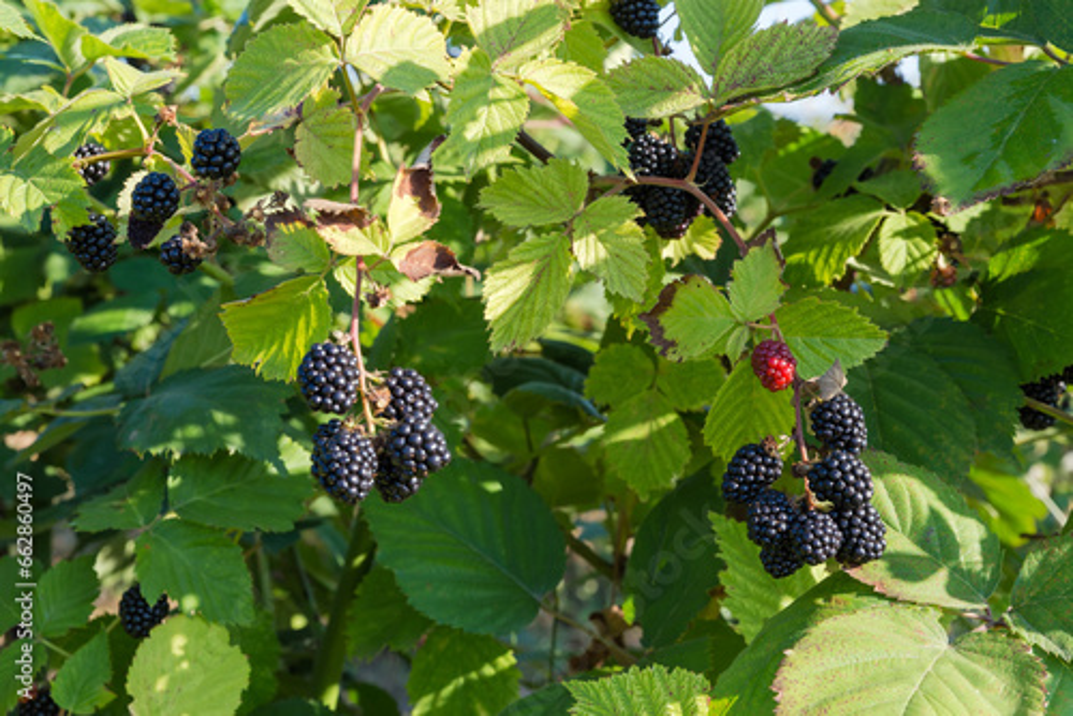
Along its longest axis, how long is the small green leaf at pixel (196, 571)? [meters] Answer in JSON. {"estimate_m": 0.05}
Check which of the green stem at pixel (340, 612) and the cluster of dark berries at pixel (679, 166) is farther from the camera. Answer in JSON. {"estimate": "green stem"}
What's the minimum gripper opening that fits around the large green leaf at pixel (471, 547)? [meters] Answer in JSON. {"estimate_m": 0.06}
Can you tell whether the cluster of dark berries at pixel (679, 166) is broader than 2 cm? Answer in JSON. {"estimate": true}
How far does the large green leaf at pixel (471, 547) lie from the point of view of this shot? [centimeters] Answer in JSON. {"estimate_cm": 57}
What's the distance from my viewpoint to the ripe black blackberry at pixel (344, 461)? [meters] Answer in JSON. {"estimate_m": 0.41}
